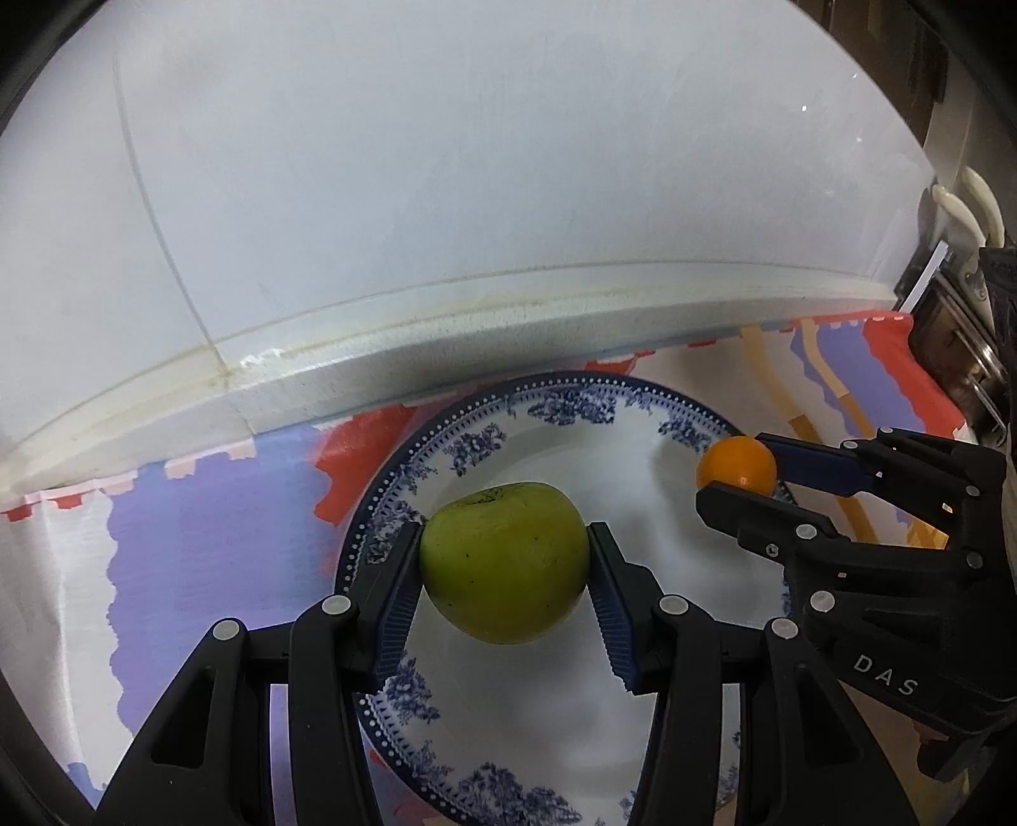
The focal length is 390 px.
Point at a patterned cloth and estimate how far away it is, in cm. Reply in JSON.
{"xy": [178, 532], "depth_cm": 14.2}
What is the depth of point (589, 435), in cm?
18.6
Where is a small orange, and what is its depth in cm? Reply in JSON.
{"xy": [743, 462], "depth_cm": 12.9}
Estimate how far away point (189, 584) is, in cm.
13.0
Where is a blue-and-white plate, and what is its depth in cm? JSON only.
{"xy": [531, 732], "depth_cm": 11.2}
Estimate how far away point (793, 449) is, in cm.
12.9
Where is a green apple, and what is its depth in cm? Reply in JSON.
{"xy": [503, 555], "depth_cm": 9.1}
